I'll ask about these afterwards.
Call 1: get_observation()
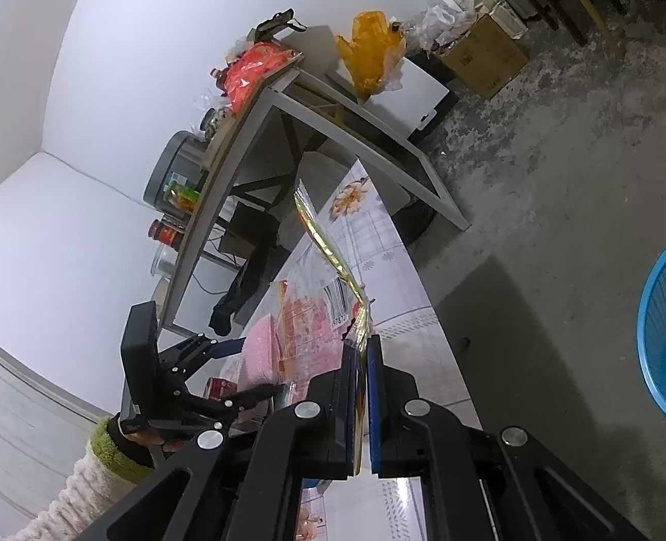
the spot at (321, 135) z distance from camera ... 1456 millimetres
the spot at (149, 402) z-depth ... 234 millimetres
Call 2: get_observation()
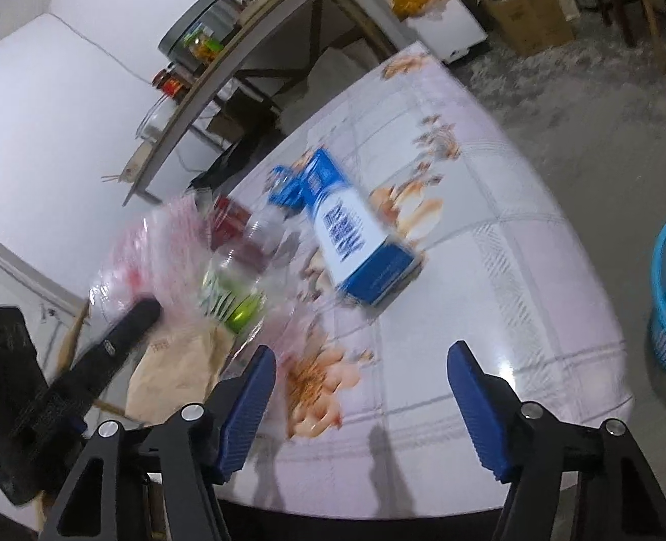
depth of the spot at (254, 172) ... 640 millimetres
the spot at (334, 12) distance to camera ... 1209 millimetres
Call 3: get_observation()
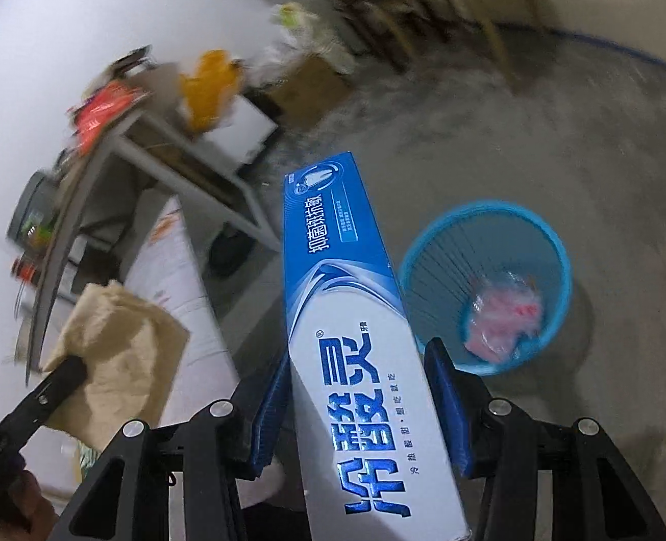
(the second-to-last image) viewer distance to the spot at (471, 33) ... 1072 millimetres
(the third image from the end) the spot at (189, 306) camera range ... 1659 millimetres
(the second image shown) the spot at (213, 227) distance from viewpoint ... 311 millimetres
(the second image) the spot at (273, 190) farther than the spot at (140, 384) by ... 142 millimetres
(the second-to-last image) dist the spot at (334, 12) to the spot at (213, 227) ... 1563 millimetres
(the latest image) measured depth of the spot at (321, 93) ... 1277 millimetres
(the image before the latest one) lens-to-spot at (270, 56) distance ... 1478 millimetres
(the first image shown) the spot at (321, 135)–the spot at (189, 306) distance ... 1172 millimetres
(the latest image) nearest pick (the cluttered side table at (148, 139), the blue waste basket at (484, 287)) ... the blue waste basket
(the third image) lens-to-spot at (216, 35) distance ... 1513 millimetres
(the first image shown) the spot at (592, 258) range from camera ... 506 millimetres
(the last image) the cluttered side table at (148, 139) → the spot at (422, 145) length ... 1328 millimetres
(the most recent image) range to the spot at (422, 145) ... 884 millimetres
